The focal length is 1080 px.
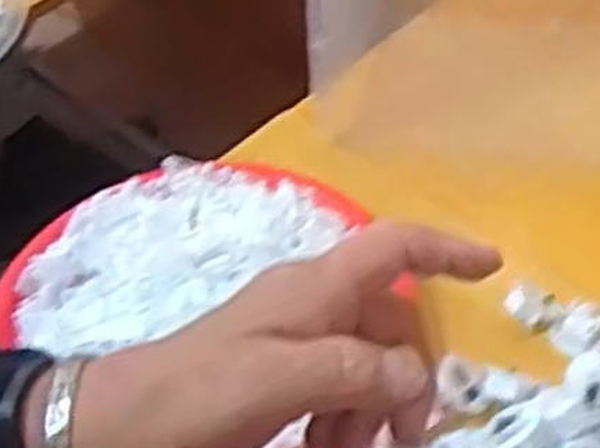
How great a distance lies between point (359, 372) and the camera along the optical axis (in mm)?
341

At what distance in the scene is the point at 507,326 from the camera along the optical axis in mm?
591

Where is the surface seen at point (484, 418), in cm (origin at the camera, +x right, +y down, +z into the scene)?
(9.4, 9.9, 55.3)

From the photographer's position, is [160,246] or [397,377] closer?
[397,377]

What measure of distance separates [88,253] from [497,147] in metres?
0.265

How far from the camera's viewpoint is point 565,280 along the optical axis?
2.066 feet

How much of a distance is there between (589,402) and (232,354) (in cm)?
26.4

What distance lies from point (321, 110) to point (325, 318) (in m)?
0.380

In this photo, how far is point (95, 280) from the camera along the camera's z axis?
2.034ft

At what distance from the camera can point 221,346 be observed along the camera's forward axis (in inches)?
13.63

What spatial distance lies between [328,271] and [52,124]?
41.19 inches

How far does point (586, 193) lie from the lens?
2.161ft

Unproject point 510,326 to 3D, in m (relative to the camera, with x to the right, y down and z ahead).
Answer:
(0.115, 0.056, 0.591)

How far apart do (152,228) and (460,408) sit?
7.94 inches

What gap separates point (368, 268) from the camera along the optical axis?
0.362 meters

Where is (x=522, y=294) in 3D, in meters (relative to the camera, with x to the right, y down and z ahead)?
(0.121, 0.038, 0.587)

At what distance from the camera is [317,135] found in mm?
699

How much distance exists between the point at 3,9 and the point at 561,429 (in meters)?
0.517

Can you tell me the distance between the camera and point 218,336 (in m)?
0.352
